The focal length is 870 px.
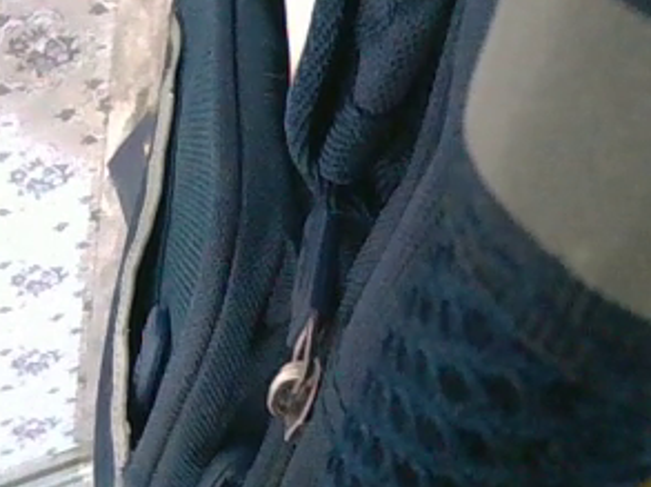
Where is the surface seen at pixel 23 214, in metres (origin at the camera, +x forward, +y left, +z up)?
(0.702, 0.236, 0.023)

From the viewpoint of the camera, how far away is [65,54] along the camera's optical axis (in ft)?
2.017

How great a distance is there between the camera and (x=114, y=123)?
0.619 meters

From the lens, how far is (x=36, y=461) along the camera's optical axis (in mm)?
963

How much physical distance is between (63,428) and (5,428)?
0.224 ft

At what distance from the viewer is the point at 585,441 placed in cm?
5.2

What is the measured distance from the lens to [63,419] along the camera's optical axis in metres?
0.934

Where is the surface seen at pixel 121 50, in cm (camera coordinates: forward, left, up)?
(57.2, 13.2, 12.6)

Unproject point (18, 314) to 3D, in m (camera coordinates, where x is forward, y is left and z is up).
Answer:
(0.782, 0.267, -0.062)

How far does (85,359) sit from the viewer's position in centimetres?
84.7

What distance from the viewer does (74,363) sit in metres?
0.872

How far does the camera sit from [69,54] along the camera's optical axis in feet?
2.024

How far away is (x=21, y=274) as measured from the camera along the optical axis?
0.750 m
